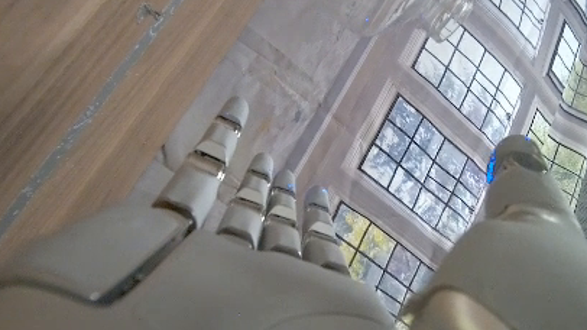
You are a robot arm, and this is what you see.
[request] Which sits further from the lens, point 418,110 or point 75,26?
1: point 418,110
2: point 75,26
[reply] 1
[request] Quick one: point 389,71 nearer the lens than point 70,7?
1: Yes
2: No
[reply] 2
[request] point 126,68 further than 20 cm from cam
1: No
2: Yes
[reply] 2
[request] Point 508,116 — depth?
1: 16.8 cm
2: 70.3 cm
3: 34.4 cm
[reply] 2
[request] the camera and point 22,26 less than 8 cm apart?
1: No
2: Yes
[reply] 1
